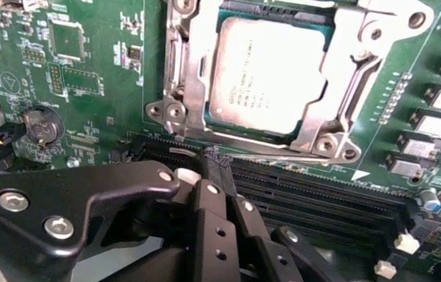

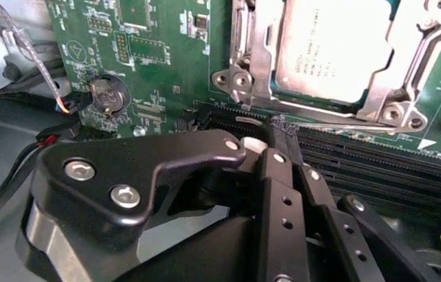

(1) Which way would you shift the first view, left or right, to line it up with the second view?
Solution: Right
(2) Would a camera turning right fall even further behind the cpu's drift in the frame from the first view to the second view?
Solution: No
